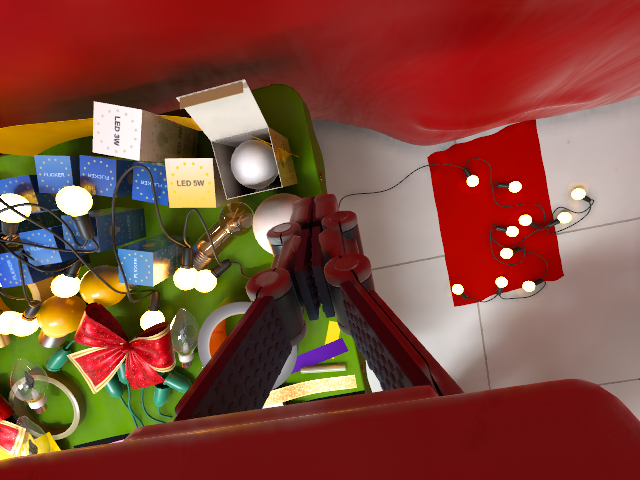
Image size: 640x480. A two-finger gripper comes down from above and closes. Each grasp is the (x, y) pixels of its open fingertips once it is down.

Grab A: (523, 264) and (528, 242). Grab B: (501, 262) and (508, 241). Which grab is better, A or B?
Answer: B

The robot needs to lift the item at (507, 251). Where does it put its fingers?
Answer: [[507, 239], [509, 261]]

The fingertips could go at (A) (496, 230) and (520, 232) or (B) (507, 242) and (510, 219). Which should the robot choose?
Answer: B

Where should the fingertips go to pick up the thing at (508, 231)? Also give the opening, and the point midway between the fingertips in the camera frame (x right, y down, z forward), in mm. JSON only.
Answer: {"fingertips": [[501, 238], [511, 219]], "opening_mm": 48, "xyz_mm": [422, -25, 743]}

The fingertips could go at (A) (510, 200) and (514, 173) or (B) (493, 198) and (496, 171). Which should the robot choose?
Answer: A

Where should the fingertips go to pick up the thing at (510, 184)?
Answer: [[506, 177], [508, 197]]

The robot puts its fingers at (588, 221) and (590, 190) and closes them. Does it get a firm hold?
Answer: No

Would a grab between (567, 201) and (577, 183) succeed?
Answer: Yes

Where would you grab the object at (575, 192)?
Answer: [[582, 178], [582, 210]]

